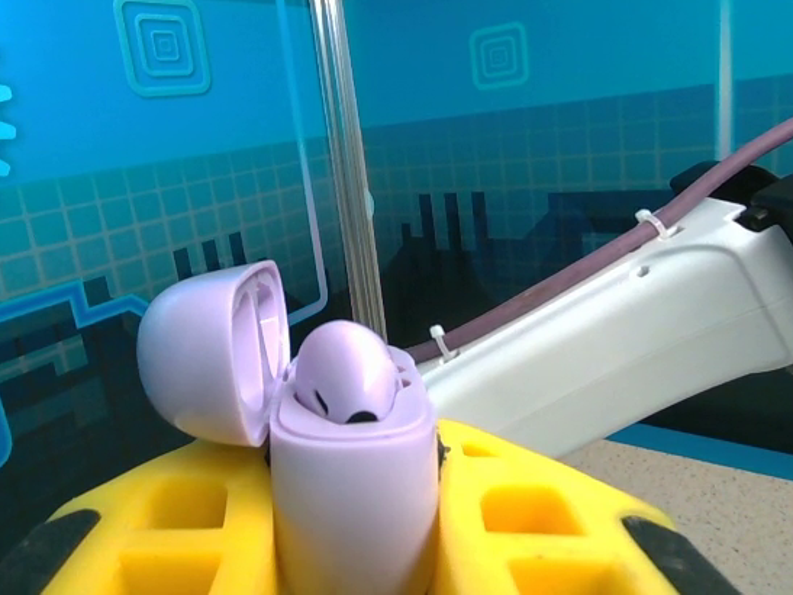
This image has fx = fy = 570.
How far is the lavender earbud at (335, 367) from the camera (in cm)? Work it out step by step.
True size ≈ 1.3 cm
Edge pixels: (300, 350), (395, 397)
Apparent size = √((395 − 300)² + (397 − 350)²) = 106 px
Distance = focal length × true size / apparent size = 570 × 1.3 / 106 = 7.0 cm
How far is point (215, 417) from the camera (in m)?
0.063
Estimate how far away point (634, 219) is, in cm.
66.7
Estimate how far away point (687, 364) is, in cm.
19.9
